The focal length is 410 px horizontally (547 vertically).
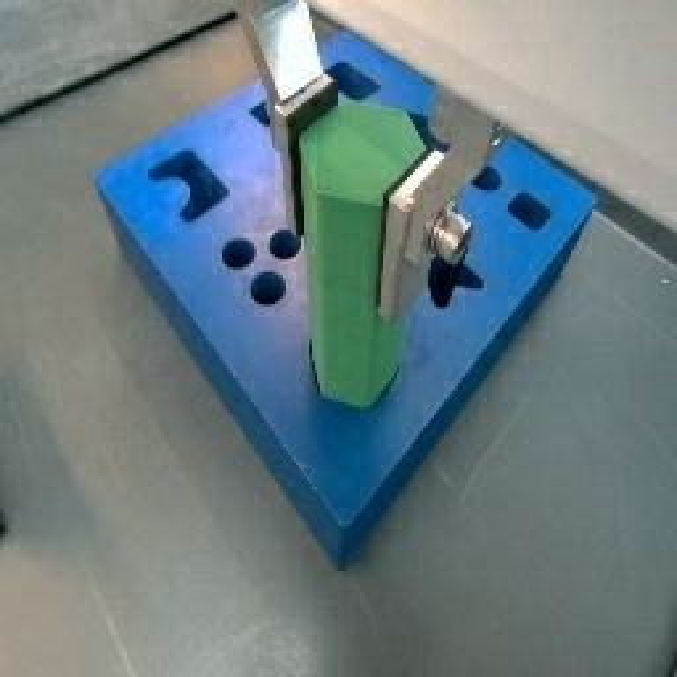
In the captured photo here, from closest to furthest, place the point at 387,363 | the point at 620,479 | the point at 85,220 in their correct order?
the point at 387,363 < the point at 620,479 < the point at 85,220

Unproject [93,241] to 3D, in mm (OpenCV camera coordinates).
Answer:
(-175, -53, 302)

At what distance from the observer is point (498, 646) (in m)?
0.188

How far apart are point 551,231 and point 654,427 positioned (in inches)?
4.18

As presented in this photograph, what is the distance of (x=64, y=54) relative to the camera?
15.22 inches

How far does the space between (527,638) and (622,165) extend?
184mm

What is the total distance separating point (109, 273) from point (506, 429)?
272 millimetres

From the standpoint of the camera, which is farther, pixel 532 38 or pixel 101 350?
pixel 101 350

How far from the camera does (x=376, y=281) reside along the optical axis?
0.440 ft

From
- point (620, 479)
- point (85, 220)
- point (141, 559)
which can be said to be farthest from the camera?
point (85, 220)

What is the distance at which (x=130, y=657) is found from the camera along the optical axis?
0.184m

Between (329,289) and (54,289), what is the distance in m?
0.235

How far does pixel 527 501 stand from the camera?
0.220 meters

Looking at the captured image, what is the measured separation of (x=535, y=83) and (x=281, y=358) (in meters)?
0.148

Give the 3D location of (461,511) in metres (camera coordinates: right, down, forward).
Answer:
(0.069, 0.069, 0.217)

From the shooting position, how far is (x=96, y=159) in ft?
1.135

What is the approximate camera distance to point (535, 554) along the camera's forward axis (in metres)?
0.208

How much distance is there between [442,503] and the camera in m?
0.218

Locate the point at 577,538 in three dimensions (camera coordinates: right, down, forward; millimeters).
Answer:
(128, 78, 212)

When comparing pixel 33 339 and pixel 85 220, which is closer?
pixel 33 339

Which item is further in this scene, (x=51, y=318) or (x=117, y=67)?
(x=117, y=67)

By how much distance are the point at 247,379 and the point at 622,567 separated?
0.200 m

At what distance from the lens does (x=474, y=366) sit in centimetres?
20.5
